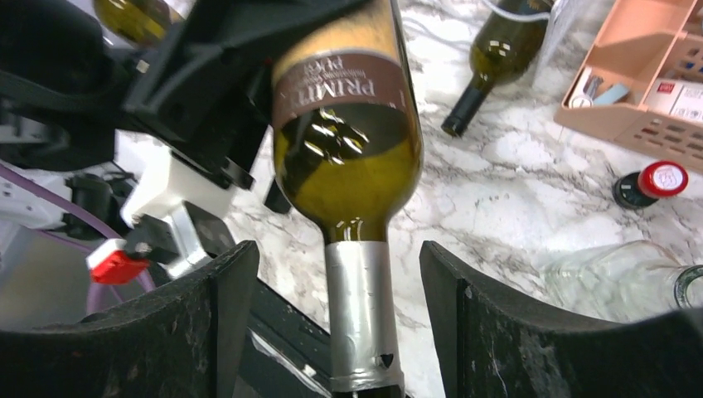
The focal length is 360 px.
To stretch a string straight from the camera to one object, which needs the longer string, the red cap at [662, 180] or the wine bottle at [347, 141]?
Answer:
the red cap
One person says the red cap at [662, 180] is left of the wine bottle at [347, 141] in the camera view; another says right. Which word did the mistaken person use: right or left?
Answer:
left
Is pulling the wine bottle at [347, 141] to the left in the photo a way to move it away from the red cap at [662, 180]?
Answer:
yes
